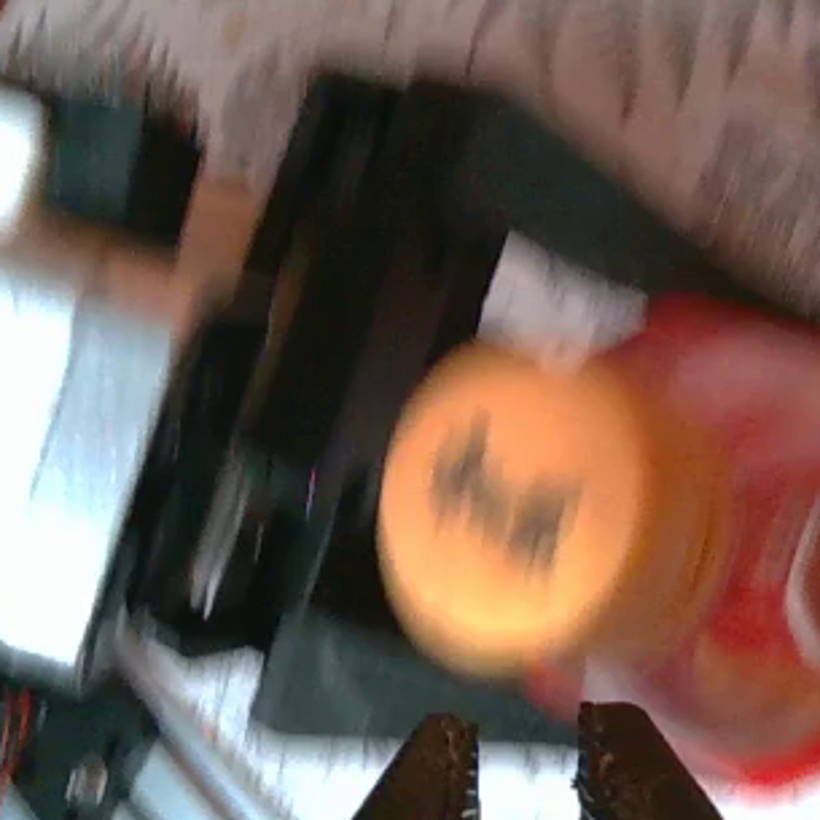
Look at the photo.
Input: Would the NumPy slice img[:, :img.shape[1] // 2] include the bottle located at 791,539?
1) no 2) yes
Output: 1
Input: Ignoring the half of the frame that the bottle located at 791,539 is in, which half remains to look at, left or right?
1) right 2) left
Output: 2
Input: Moving the orange cap located at 547,512 which way, right or left, would make it more off-centre in the picture?
1) right 2) left
Output: 1
Input: Suppose the picture is shown in a mirror. Does the orange cap located at 547,512 then appear on the left?
1) yes 2) no
Output: 1
